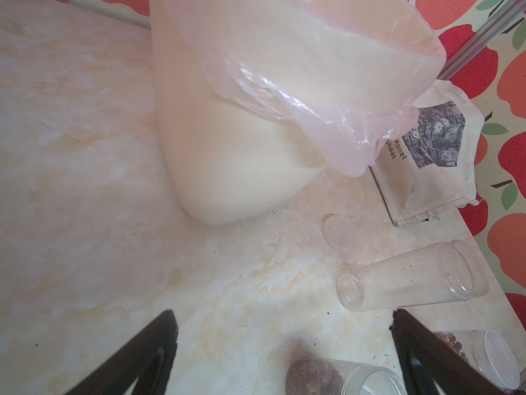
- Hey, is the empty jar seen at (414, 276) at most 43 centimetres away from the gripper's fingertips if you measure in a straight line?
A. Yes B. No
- A. Yes
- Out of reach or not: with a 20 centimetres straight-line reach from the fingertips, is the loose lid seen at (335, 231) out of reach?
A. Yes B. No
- A. Yes
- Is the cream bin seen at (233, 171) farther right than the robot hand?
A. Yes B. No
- B. No
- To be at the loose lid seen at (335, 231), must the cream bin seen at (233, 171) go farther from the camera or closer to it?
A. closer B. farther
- B. farther
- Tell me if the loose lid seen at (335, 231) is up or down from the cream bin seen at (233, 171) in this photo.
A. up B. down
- B. down
